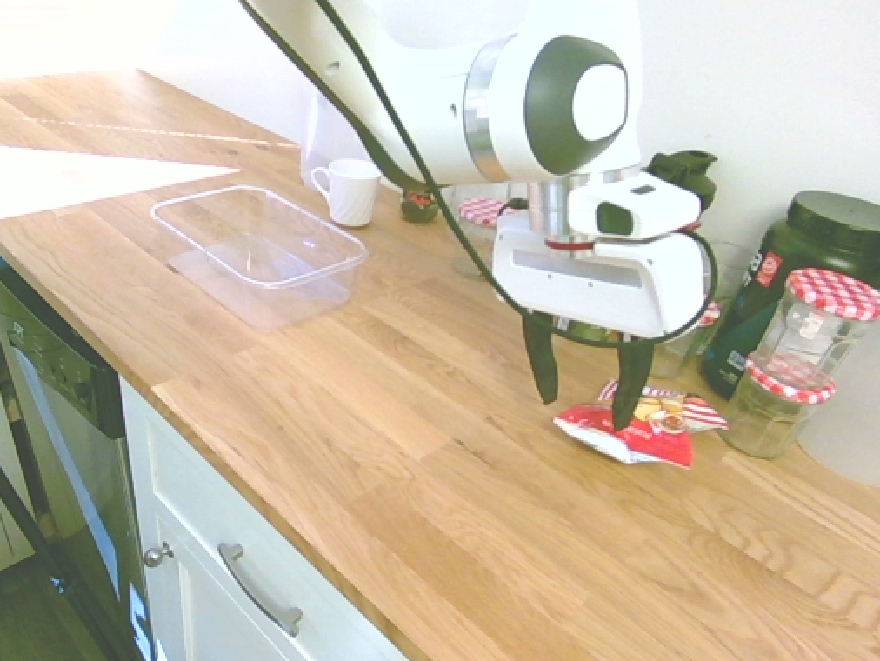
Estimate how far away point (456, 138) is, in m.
0.455
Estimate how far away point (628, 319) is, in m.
0.525
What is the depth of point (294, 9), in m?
0.365
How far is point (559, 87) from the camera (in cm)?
40.8
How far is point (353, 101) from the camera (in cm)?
46.3
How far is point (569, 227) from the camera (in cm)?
51.9
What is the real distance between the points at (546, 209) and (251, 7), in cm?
26.5
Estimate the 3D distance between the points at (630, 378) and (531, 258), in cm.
13.6
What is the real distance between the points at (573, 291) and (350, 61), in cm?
26.2
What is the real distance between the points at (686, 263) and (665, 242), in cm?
2.2
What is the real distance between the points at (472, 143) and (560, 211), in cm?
11.1
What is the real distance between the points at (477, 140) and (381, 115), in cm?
7.6
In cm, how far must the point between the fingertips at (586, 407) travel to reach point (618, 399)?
5.3
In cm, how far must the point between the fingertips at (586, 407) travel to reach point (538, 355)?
6.6
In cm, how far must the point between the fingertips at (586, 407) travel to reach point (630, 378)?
7.5
